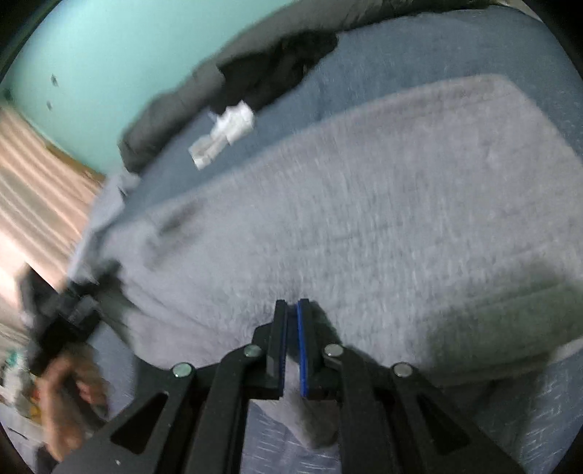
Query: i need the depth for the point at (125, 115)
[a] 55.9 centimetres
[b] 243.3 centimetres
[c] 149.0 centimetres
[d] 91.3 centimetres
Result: [d] 91.3 centimetres
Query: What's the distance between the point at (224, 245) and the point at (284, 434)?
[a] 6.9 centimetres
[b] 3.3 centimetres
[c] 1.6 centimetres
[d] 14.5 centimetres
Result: [d] 14.5 centimetres
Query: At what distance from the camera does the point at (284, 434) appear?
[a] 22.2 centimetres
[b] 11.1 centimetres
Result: [b] 11.1 centimetres
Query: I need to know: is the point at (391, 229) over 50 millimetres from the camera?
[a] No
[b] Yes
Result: [b] Yes
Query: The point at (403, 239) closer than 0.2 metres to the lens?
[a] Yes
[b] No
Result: [a] Yes
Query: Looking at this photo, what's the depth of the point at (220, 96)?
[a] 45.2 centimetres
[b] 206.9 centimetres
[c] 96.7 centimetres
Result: [a] 45.2 centimetres
